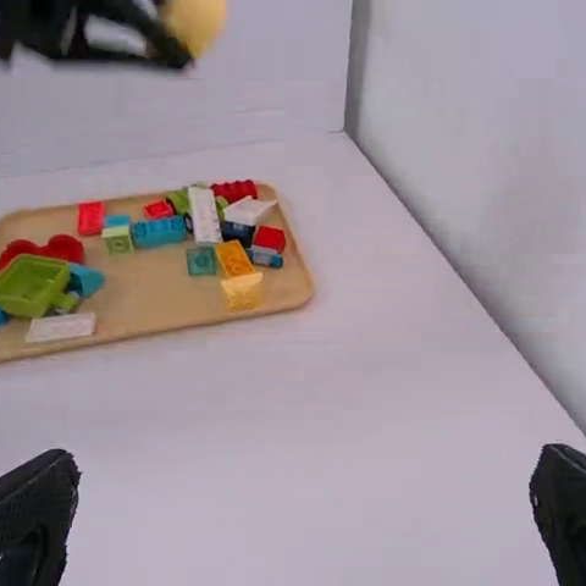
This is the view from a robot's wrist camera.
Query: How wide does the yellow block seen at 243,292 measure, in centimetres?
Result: 4.2 cm.
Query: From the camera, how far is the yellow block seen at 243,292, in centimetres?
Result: 52.8 cm.
